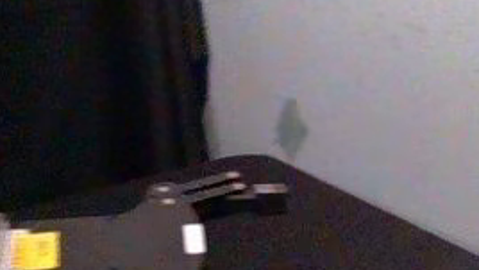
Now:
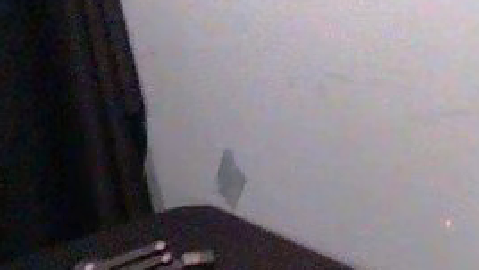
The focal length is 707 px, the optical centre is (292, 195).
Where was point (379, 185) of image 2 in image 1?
[447, 139]
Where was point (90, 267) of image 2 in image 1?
[164, 189]
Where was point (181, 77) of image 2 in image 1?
[248, 24]
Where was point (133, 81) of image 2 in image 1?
[199, 27]
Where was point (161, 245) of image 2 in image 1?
[233, 175]
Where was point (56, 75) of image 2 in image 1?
[124, 17]
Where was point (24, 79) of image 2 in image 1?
[92, 19]
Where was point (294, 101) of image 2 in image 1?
[364, 50]
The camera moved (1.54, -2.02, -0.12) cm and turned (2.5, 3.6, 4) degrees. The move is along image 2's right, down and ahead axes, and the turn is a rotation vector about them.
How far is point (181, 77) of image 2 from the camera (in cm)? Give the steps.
Same point in image 1: (248, 24)
Lens distortion: small
Without the rotation = (248, 24) rotated by (-2.5, -3.6, -4) degrees = (193, 60)
Parallax in y = 60 − 77 = -17 px
Pixels from centre = 60 − 195 = -135 px
Depth = (focal length × move down − pixels from centre × move ahead) / parallax = (707 × (-2.02) − (-135) × (-0.12)) / (-17) = (-1428.14 − 16.2) / (-17) = -1444.34 / (-17) = 85.0 cm
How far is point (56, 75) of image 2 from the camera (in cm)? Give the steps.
Same point in image 1: (124, 17)
Lens distortion: small
Without the rotation = (124, 17) rotated by (-2.5, -3.6, -4) degrees = (67, 60)
Parallax in y = 60 − 75 = -15 px
Pixels from centre = 60 − 195 = -135 px
Depth = (focal length × move down − pixels from centre × move ahead) / parallax = (707 × (-2.02) − (-135) × (-0.12)) / (-15) = (-1428.14 − 16.2) / (-15) = -1444.34 / (-15) = 96.3 cm
